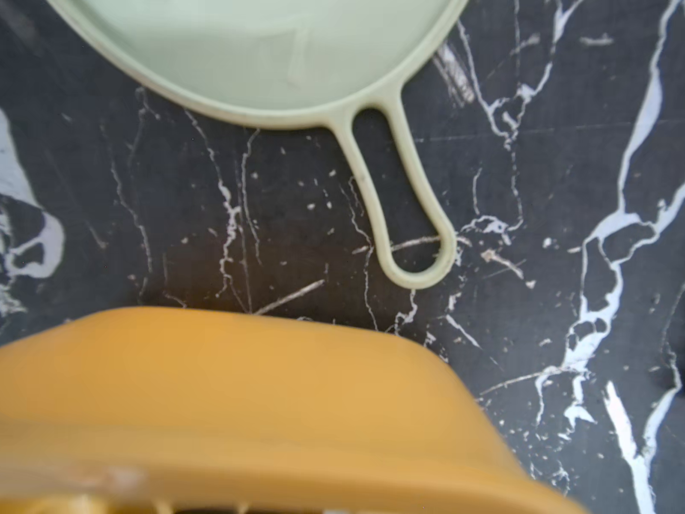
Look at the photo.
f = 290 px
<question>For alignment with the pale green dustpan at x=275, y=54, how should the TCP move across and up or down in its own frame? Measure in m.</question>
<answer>left 0.029, then up 0.099</answer>
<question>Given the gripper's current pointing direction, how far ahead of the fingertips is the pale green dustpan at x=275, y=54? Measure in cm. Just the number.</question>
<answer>2.5</answer>
